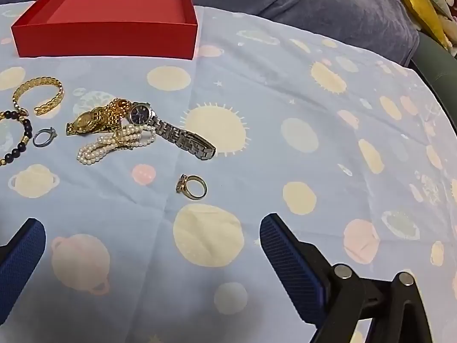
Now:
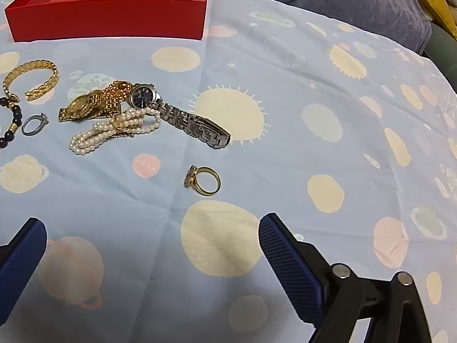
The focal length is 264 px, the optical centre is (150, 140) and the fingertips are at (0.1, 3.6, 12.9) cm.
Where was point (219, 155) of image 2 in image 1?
[206, 165]
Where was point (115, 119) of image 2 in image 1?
[117, 134]
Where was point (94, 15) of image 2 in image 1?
[94, 36]
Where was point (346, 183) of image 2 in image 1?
[319, 189]
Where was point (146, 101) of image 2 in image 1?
[143, 118]
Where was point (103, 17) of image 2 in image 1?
[103, 37]
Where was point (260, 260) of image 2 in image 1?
[241, 254]
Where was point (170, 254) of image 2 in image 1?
[164, 248]
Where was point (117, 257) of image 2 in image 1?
[119, 251]
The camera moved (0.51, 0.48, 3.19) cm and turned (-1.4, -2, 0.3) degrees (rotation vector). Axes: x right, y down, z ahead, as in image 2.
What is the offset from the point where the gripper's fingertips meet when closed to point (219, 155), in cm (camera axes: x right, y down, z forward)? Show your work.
In image 1: (206, 165)
Lens distortion: small
With the camera's turn undone = (206, 165) rotated by (1.4, 2, -0.3) degrees = (216, 158)
Parallax in x = 216 - 219 = -3 px, too small to triangulate
Depth ≈ 18.8 cm
Right of the camera = (x - centre x) · depth / focal length = (219 - 150) · 18.8 / 264 = 4.9 cm
Down from the camera = (y - centre y) · depth / focal length = (155 - 140) · 18.8 / 264 = 1.1 cm
From the fingertips = (right, down, depth) - fingertips = (4.9, 1.1, 18.8) - (0.1, 3.6, 12.9) = (4.8, -2.5, 5.9) cm
Between the fingers? no
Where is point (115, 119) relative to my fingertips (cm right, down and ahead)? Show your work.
In image 1: (117, 134)
Lens distortion: small
With the camera's turn undone = (117, 134) rotated by (1.4, 2, -0.3) degrees = (126, 128)
Parallax in x = 126 - 115 = 11 px
Pixels from centre = 126 - 150 = -24 px
Depth = (focal length · move right - pixels from centre · move ahead) / parallax = (264 · 0.51 - (-24) · 3.19) / 11 = (134.64 - (-76.56)) / 11 = 211.2 / 11 = 19.2 cm
Right of the camera = (x - centre x) · depth / focal length = (115 - 150) · 19.2 / 264 = -2.5 cm
Down from the camera = (y - centre y) · depth / focal length = (119 - 140) · 19.2 / 264 = -1.5 cm
From the fingertips = (right, down, depth) - fingertips = (-2.5, -1.5, 19.2) - (0.1, 3.6, 12.9) = (-2.6, -5.1, 6.3) cm
Between the fingers? no
